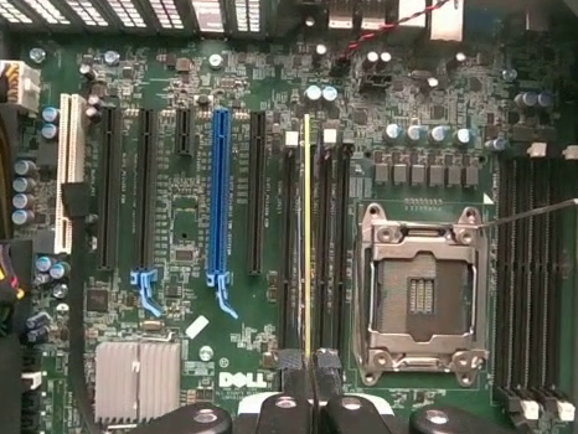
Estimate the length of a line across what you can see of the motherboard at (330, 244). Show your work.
True size ≈ 30.8 cm
Edge pixels: (34, 251), (574, 239)
Size in the image = √((574 − 34)² + (251 − 239)²) = 540 px
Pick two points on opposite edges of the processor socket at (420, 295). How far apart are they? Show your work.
True size ≈ 8.3 cm
Edge pixels: (420, 223), (420, 371)
Size in the image = 371 − 223 = 148 px
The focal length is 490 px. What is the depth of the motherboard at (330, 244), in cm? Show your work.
Distance from the camera = focal length × true size / size in the image = 490 × 30.8 / 540 = 27.9 cm
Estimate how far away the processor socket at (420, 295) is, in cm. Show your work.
Distance from the camera = focal length × true size / size in the image = 490 × 8.3 / 148 = 27.5 cm
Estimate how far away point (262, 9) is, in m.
0.24
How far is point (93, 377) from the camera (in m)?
0.27
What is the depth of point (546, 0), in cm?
25.9
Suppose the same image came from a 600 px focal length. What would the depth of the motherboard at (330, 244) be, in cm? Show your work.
Distance from the camera = focal length × true size / size in the image = 600 × 30.8 / 540 = 34.2 cm
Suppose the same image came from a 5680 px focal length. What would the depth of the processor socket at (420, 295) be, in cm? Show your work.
Distance from the camera = focal length × true size / size in the image = 5680 × 8.3 / 148 = 318.5 cm
